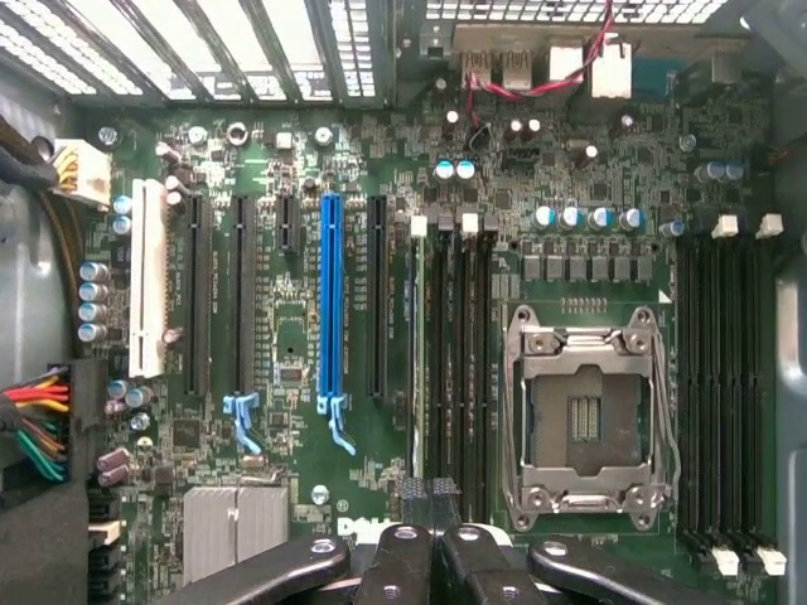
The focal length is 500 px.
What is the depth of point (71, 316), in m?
0.229
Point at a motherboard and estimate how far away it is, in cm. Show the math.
Pixel: (458, 286)
Opposite edges: (86, 342), (767, 341)
Size in pixels = √((767 - 86)² + (342 - 341)²) = 681 px
True size ≈ 31.9 cm
Distance = focal length · true size / size in pixels = 500 · 31.9 / 681 = 23.4 cm
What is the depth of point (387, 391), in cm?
23.0
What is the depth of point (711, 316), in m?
0.229
